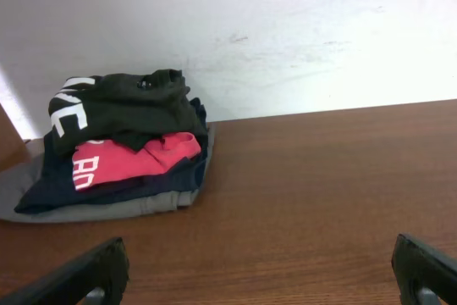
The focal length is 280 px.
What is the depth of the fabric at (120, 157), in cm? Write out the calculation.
Real size ≈ 15.9 cm
Edge pixels: (74, 167), (197, 143)
Size in the image = √((197 − 74)² + (167 − 143)²) = 125 px
Depth = focal length × real size / size in the image = 280 × 15.9 / 125 = 35.6 cm
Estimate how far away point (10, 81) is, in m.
0.580
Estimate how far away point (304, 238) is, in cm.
31.3
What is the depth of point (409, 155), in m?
0.435
